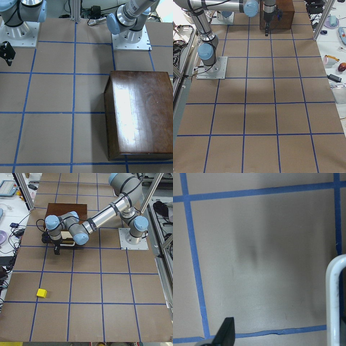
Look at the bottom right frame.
**How much farther off is the surface at 273,234 than the white handle near 334,299?**
Approximately 4.2 inches.

**Check whether the distance from the camera to the surface at 214,211 exceeds 6.2 inches.**
Yes

**From where this photo was taken, how far away is the surface at 238,326?**
It's about 11.8 inches away.

